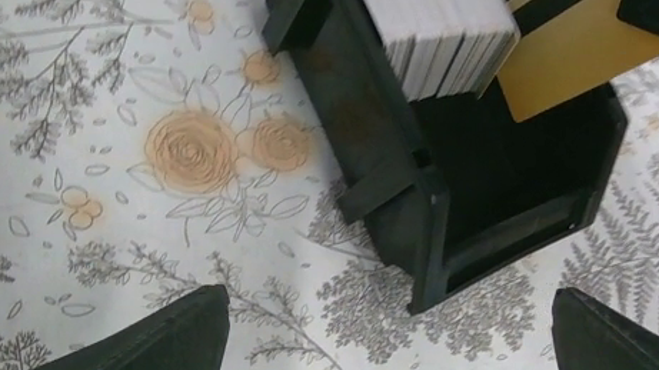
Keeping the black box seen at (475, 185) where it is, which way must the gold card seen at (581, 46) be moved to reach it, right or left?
Left
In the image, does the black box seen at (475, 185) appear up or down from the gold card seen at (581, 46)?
Down
